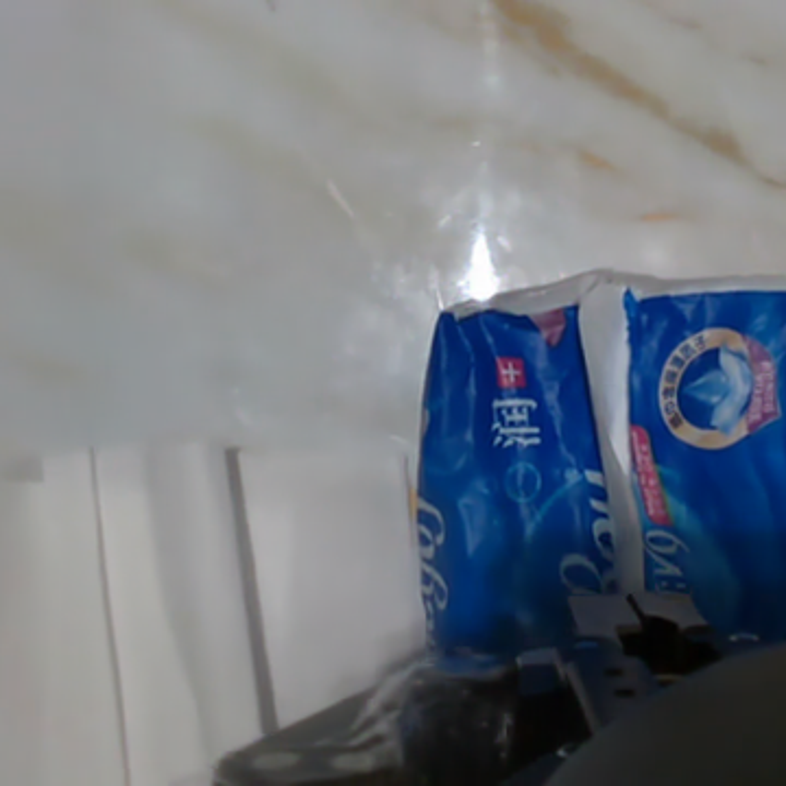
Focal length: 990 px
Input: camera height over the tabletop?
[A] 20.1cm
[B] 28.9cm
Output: B
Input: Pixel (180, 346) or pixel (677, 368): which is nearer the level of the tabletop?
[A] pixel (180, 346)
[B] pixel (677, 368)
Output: A
